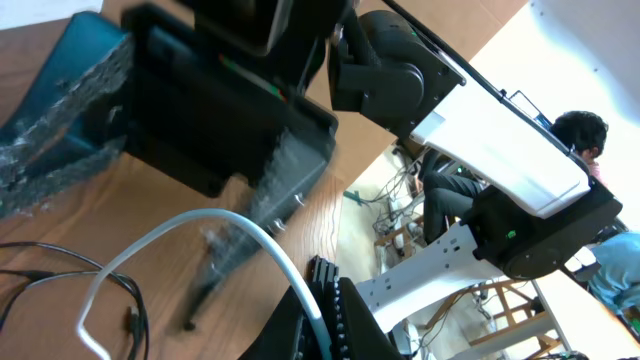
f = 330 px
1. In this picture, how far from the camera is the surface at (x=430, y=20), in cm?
Estimated at 77.5 cm.
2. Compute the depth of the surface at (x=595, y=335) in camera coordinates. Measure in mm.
The surface at (x=595, y=335) sits about 1538 mm away.
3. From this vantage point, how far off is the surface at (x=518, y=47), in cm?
328.9 cm.
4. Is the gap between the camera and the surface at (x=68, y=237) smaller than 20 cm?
No.
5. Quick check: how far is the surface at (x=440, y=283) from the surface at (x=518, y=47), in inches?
Estimated: 147.9 in.
